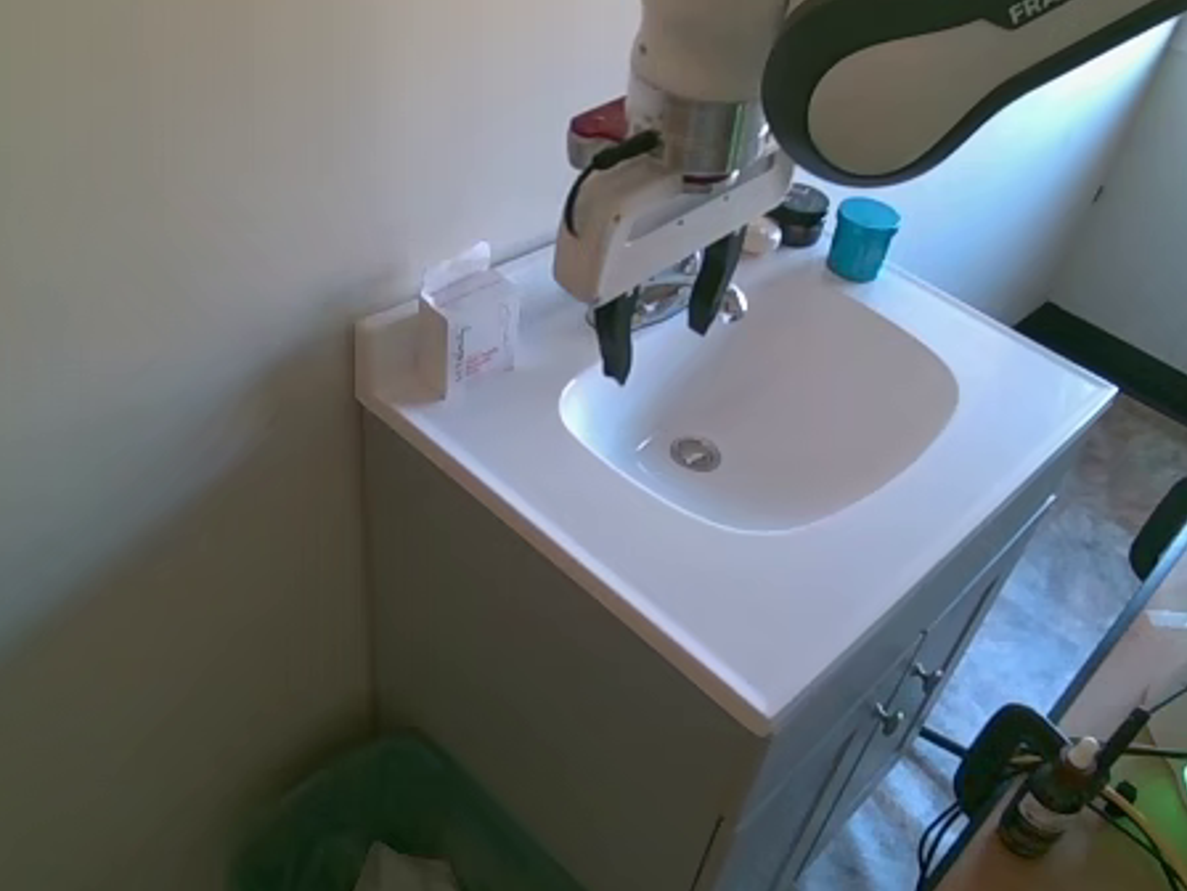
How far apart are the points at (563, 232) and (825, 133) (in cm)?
18.4
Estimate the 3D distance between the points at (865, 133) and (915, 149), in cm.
2.7
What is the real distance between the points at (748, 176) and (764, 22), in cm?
14.4
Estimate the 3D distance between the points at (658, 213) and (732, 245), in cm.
11.5
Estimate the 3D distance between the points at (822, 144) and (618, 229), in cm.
15.2
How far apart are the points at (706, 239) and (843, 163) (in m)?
0.198
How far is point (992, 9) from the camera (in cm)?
45.7
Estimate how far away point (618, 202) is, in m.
0.603
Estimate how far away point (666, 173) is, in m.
0.620
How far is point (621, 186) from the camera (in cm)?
61.0
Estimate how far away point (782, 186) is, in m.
0.729
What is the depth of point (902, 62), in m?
0.470
